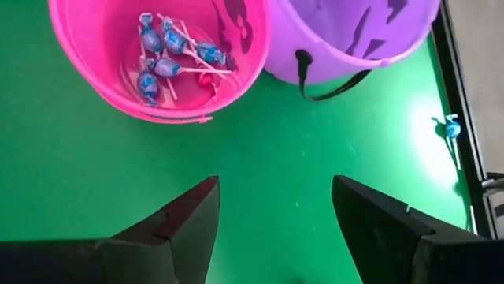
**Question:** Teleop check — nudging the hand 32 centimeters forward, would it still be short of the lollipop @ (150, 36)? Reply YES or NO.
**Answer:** NO

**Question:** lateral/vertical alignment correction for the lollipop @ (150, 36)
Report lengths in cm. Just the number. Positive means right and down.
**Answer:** (-11.9, -6.7)

